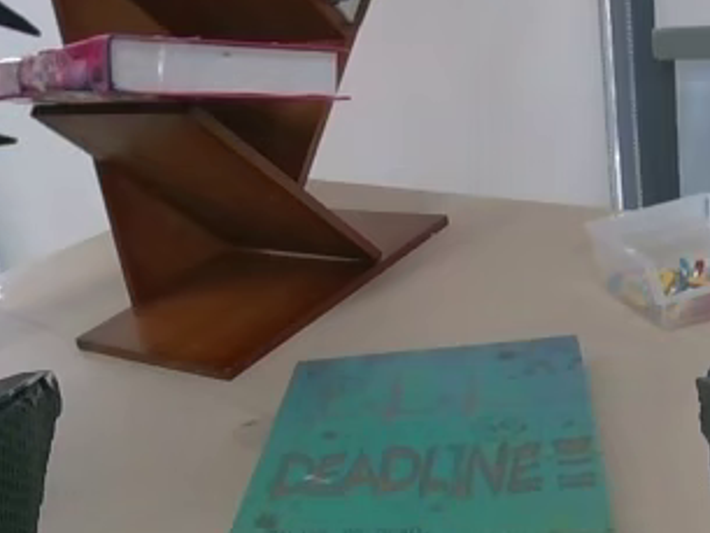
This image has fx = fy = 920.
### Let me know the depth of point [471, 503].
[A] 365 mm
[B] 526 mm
A

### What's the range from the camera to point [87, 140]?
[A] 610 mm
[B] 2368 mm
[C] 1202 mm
A

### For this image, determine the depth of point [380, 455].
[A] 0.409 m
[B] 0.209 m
A

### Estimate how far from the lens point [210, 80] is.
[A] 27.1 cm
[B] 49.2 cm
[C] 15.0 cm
B

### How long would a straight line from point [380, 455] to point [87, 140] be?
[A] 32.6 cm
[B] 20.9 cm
A

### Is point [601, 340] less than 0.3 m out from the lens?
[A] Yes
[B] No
B

